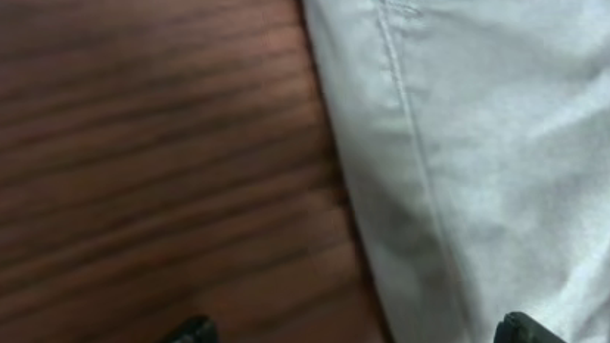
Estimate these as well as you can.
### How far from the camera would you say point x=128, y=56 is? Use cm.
From the viewpoint of this photo, point x=128, y=56 is 10.8 centimeters away.

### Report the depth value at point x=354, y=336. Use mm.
The range from the camera to point x=354, y=336 is 110 millimeters.

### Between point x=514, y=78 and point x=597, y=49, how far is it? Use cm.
From point x=597, y=49 to point x=514, y=78 it is 3.4 centimeters.

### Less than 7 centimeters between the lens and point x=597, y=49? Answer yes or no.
No.

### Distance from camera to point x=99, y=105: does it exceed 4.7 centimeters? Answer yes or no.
Yes.

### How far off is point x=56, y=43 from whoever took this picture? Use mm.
Measured from the camera, point x=56, y=43 is 104 millimeters away.

